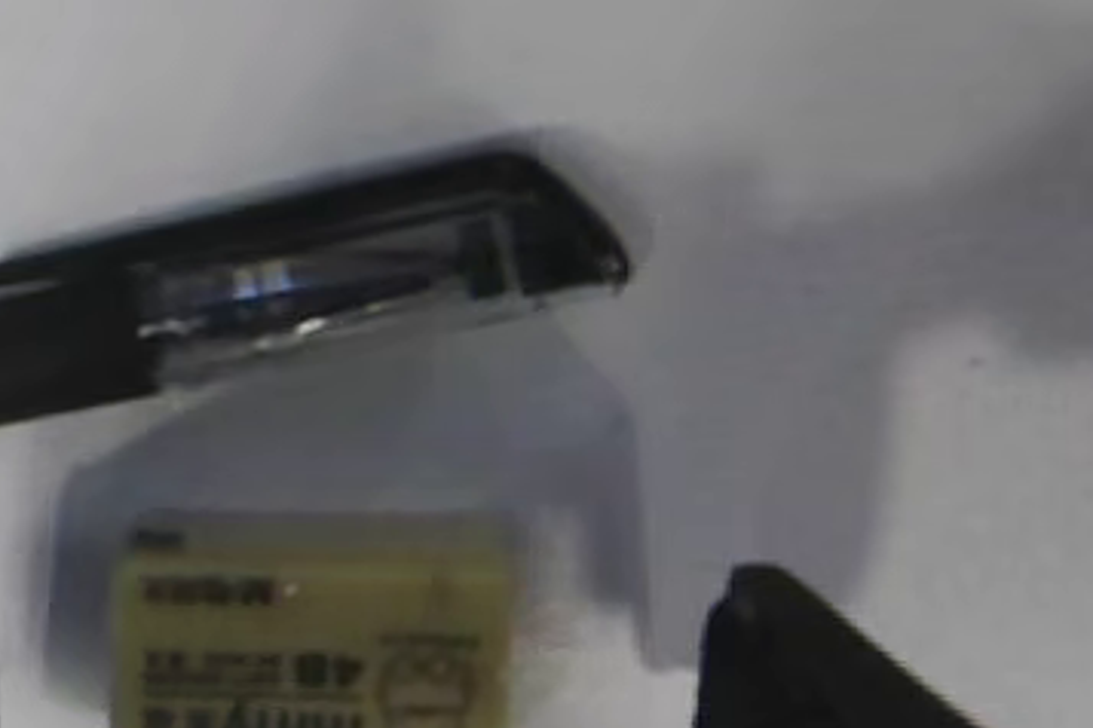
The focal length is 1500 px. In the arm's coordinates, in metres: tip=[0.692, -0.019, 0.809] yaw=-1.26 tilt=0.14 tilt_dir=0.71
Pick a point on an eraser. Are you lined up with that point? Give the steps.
Eraser: at (319, 662)
Where the gripper would land: (334, 616)
Gap right in the image ~ -0.001 m
Gap up in the image ~ -0.002 m
Image right, in the arm's axes = (cos(yaw), sin(yaw)) = (cos(-1.26), sin(-1.26)) = (0.306, -0.952)
Image up, in the arm's axes = (-sin(yaw), cos(yaw)) = (0.952, 0.306)
Move = gap right * image right + gap up * image up = -0.001 * (0.306, -0.952) + (-0.002) * (0.952, 0.306) = (-0.002, 0.000) m
Goal = tip + move = (0.692, -0.019) + (-0.002, 0.000) = (0.690, -0.019) m
Length of the move = sqrt((-0.002)**2 + 0.000**2) = 0.002 m
Lined up (within 0.02 m)? 0.002 < 0.02, so yes
